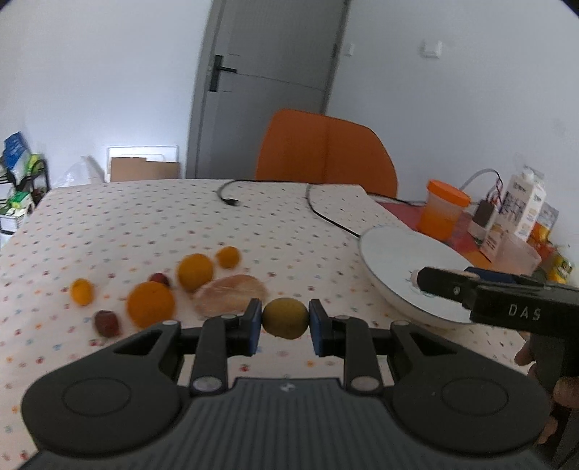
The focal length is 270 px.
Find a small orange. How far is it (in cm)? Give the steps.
Location: (195, 268)
Edge pixels: (185, 257), (203, 284)
Size in pixels = sqrt((203 - 185)^2 + (284 - 257)^2) = 32 px
Physical size: about 3.1 cm
Depth = focal length * physical size / size in pixels = 270 * 3.1 / 32 = 26.2 cm
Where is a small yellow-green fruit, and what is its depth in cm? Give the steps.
Location: (284, 317)
Edge pixels: (280, 337), (291, 298)
Size in pixels = sqrt((291 - 280)^2 + (337 - 298)^2) = 41 px
Physical size: about 2.1 cm
Depth = focal length * physical size / size in pixels = 270 * 2.1 / 41 = 13.8 cm
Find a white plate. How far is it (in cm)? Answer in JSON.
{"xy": [391, 252], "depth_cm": 37.1}
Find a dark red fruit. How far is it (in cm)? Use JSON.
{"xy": [105, 320], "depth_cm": 17.4}
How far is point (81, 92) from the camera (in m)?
1.058
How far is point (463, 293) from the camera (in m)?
0.130
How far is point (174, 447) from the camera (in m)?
0.036
